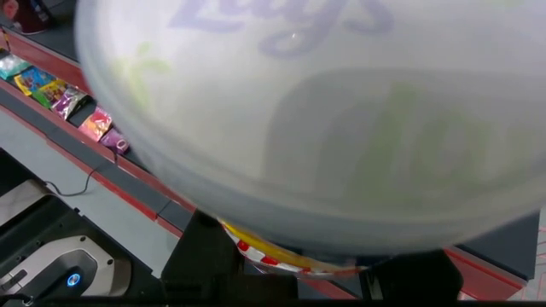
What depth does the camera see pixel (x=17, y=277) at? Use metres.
about 0.363 metres

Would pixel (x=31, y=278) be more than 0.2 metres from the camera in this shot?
yes

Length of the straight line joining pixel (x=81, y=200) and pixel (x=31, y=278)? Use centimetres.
about 116.9 centimetres

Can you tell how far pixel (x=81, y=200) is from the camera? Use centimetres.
about 135.9 centimetres

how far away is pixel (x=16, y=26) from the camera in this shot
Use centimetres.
about 53.6 centimetres

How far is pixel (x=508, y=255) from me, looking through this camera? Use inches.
about 10.1 inches

